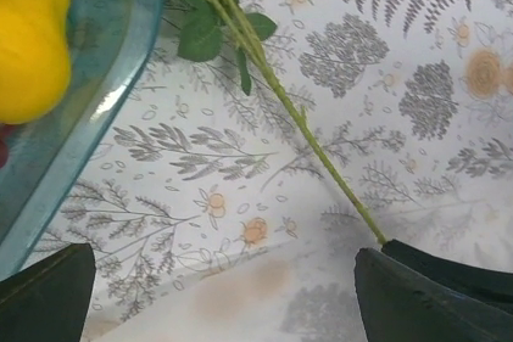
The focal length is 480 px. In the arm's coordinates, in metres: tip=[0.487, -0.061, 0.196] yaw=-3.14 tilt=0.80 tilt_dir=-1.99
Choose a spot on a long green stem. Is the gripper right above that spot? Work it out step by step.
Long green stem: at (243, 32)
Spot straight below the gripper: (121, 186)
Offset right in the picture ≈ 0.078 m
Offset up in the picture ≈ 0.098 m
Picture right, in the arm's axes = (cos(yaw), sin(yaw)) = (cos(-3.14), sin(-3.14)) = (-1.000, -0.002)
Picture up, in the arm's axes = (-sin(yaw), cos(yaw)) = (0.002, -1.000)
Move = offset right × picture right + offset up × picture up = 0.078 × (-1.000, -0.002) + 0.098 × (0.002, -1.000) = (-0.078, -0.098) m
Target = tip + move = (0.487, -0.061) + (-0.078, -0.098) = (0.409, -0.159) m
Distance to move = √((-0.078)² + (-0.098)²) = 0.125 m
Lined up (within 0.02 m)? 0.125 ≥ 0.02, so no
